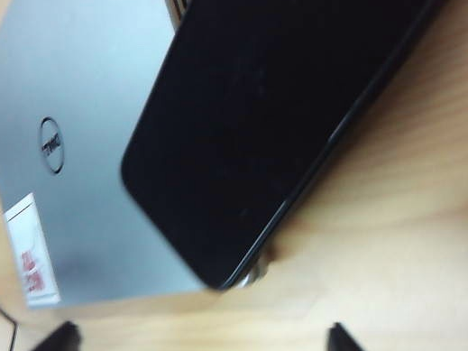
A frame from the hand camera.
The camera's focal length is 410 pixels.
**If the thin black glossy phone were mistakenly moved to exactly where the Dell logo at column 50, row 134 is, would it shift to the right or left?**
left

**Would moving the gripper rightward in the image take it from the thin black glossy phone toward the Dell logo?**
no

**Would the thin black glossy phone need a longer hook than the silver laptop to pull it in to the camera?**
no

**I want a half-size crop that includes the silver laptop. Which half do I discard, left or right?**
right

